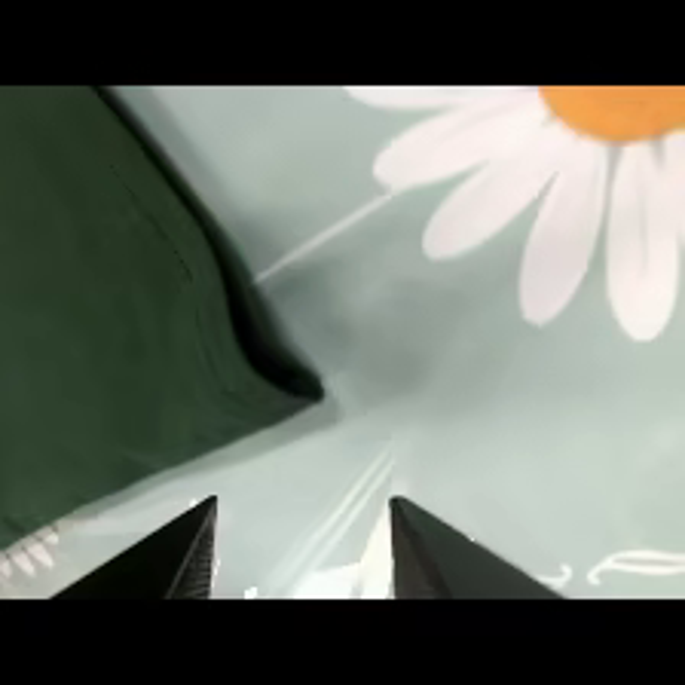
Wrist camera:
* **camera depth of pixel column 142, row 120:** 21 centimetres
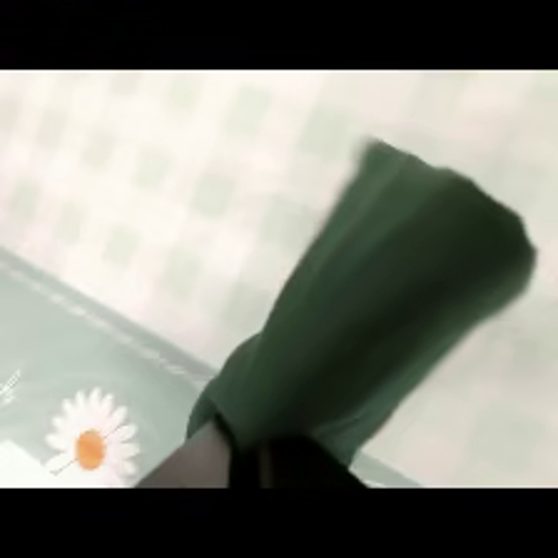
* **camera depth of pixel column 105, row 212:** 59 centimetres
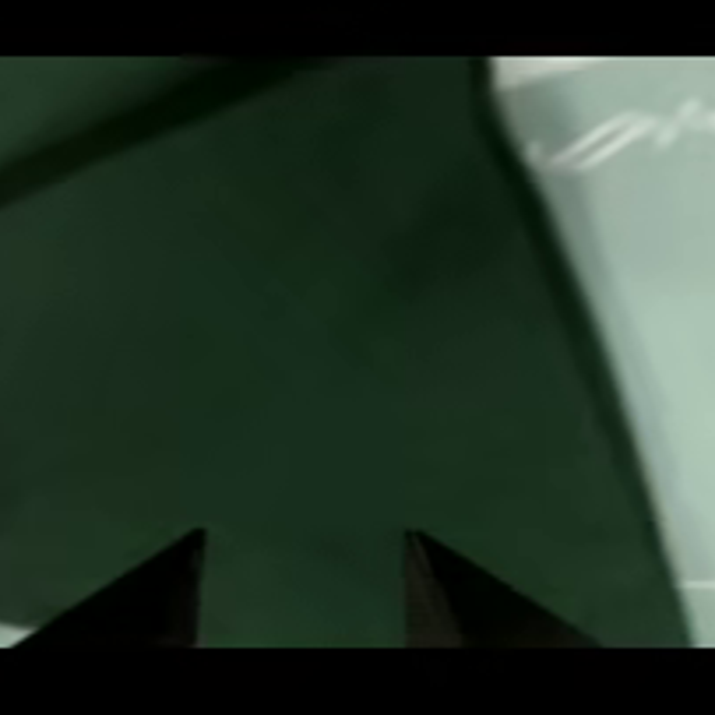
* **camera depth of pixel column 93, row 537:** 33 centimetres
